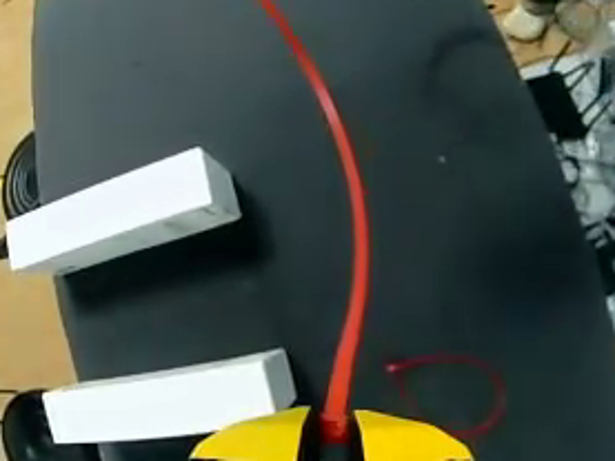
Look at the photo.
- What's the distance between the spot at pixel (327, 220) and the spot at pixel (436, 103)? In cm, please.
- Roughly 20.1 cm in a straight line.
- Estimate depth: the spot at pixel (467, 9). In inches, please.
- 22.3 in or so.
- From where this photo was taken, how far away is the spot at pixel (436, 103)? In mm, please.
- About 556 mm from the camera.
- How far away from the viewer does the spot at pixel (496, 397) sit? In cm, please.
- It's 50.1 cm away.
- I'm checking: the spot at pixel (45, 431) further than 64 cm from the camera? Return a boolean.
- true
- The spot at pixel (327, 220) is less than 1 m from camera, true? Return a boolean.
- true
